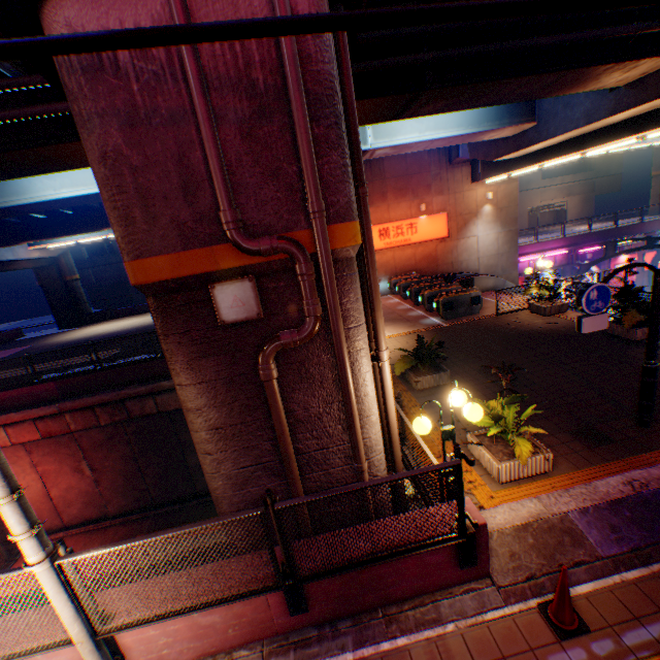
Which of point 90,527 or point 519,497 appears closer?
point 519,497

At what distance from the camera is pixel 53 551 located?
3.41 m

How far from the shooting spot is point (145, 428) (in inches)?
571

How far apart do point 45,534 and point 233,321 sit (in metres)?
2.96

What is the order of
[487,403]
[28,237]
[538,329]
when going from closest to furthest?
[487,403] < [538,329] < [28,237]

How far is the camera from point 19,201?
12078 millimetres

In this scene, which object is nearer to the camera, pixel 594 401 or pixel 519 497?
pixel 519 497

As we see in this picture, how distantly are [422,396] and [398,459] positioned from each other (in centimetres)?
335

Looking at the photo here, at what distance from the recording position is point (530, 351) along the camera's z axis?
1087 cm

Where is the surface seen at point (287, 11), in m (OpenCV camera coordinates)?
(-0.47, -3.48, 3.61)

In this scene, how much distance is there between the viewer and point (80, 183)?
1219cm

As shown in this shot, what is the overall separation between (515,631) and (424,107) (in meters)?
11.2

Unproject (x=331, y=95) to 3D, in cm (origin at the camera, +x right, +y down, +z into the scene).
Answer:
(2, -297, 418)

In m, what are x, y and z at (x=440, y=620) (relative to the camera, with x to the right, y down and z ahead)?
(1.44, 3.77, 4.29)

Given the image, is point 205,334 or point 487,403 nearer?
point 205,334

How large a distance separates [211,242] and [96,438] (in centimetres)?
1439

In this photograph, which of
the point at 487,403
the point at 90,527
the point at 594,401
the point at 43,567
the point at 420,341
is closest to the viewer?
the point at 43,567

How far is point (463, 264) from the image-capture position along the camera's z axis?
23047 mm

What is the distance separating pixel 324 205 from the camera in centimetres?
423

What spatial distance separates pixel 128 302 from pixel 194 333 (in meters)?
51.6

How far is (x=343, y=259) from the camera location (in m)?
4.75

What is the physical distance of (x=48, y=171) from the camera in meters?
8.95

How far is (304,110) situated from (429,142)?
12.2 metres
